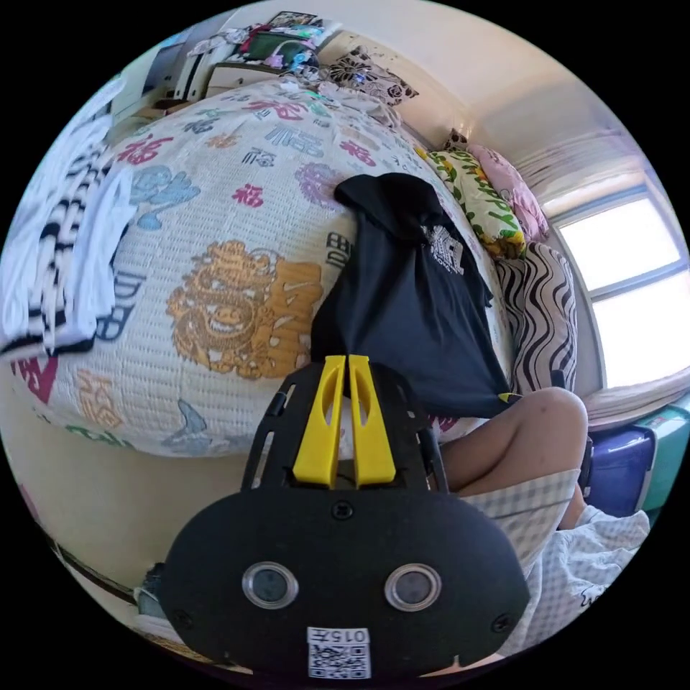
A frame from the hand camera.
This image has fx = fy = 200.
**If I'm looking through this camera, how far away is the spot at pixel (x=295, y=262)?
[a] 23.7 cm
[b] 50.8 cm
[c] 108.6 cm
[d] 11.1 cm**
a

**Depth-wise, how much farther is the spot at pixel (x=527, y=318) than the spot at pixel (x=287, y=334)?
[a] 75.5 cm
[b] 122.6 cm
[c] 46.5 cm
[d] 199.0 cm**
c

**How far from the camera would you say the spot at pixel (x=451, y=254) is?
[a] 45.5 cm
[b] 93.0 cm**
a

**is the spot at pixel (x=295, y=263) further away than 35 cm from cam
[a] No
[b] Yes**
a

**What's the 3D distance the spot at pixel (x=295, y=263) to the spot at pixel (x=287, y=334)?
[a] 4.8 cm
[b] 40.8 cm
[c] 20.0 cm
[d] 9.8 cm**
d

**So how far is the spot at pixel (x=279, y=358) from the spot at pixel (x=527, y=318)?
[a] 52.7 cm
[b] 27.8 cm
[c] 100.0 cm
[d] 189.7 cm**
c

